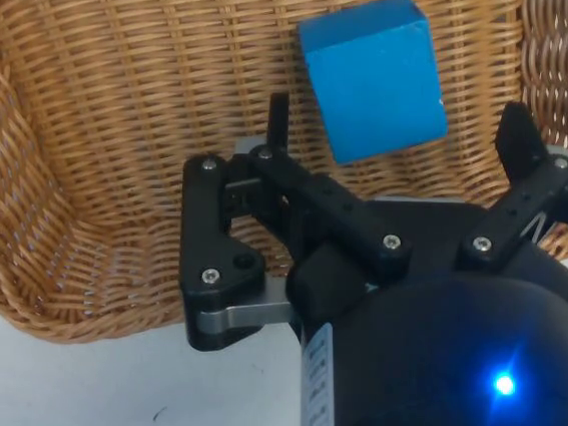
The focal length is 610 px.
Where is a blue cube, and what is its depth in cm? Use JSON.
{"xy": [371, 60], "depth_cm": 23.9}
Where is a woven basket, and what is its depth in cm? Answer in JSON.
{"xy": [145, 54], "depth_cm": 28.2}
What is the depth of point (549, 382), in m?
0.10
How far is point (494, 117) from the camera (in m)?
0.31
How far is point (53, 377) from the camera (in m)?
0.39
